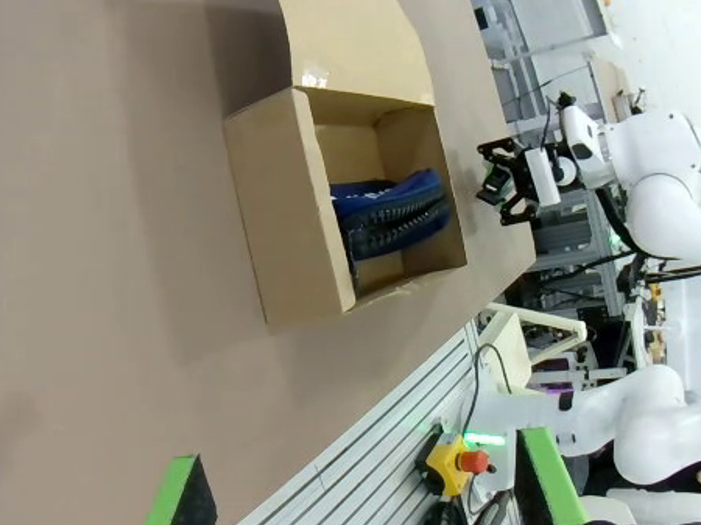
**How much more depth does the pouch seen at (391, 214) have than the point at (72, 136)?**
roughly 16.2 centimeters

**Estimate the real-world distance between the box seen at (306, 225) and the pouch seen at (391, 214).**
roughly 10.5 centimeters

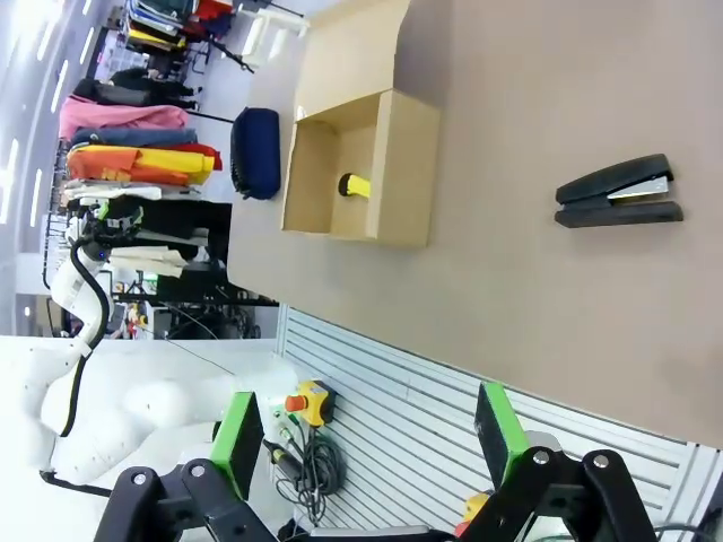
**How much more depth does the point at (261, 356) have than the point at (547, 420)?**
roughly 174.9 centimeters

**Estimate the real-world distance between the point at (547, 420) and the grey slatted panel seen at (452, 407).**
roughly 17.1 centimeters

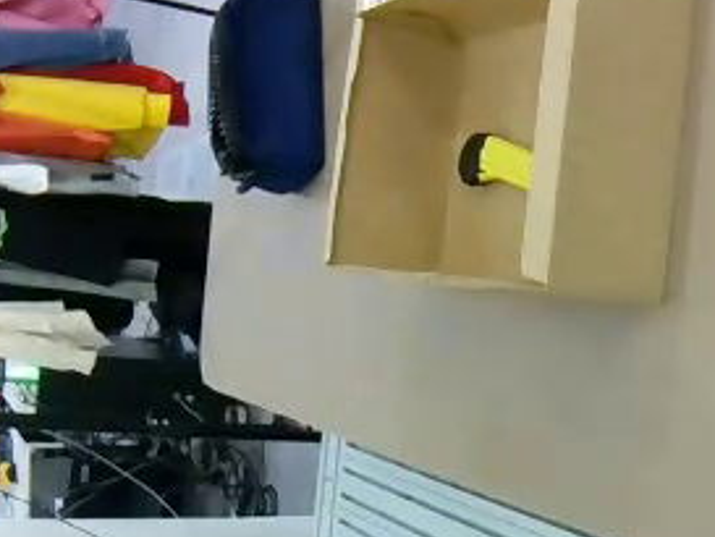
**How much more depth does the point at (48, 454) have than the point at (517, 229)?**
roughly 267.8 centimeters

**Estimate the real-world distance between the point at (111, 323) and the point at (517, 229).**
roughly 171.7 centimeters

